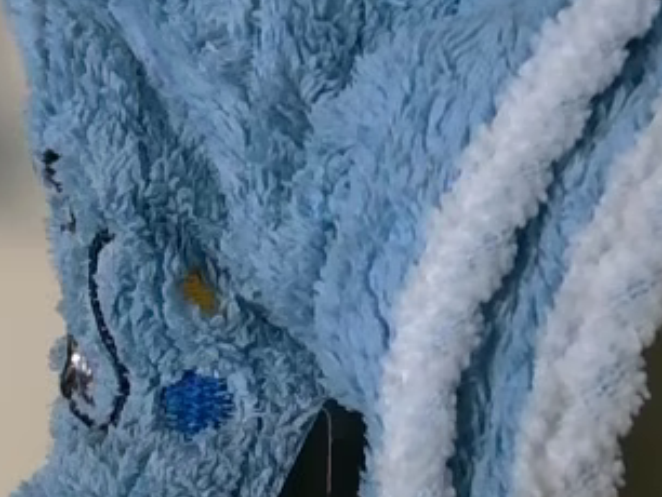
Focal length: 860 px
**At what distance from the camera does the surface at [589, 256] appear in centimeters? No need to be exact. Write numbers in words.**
eight centimetres

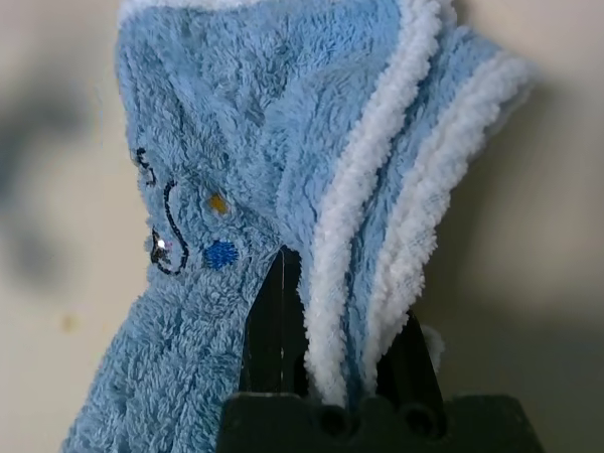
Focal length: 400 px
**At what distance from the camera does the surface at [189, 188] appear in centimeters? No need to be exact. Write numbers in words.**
thirteen centimetres

